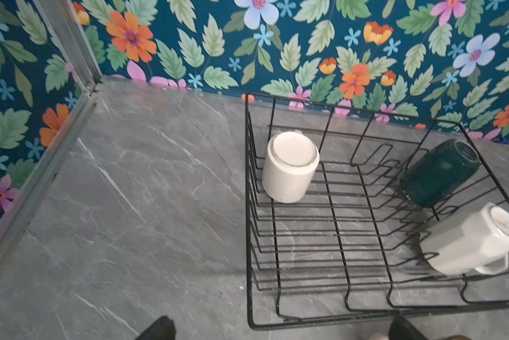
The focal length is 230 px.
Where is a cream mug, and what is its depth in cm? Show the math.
Position in the image: (290, 166)
Edge pixels: (264, 161), (315, 171)
Span in the image = √((315 - 264)² + (171 - 161)²) = 52 px
Actual span ≈ 8.0 cm
Depth = focal length · actual span / span in the image = 230 · 8.0 / 52 = 35.4 cm
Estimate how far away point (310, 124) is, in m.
0.554
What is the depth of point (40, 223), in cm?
32.1
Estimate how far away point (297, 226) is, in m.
0.398
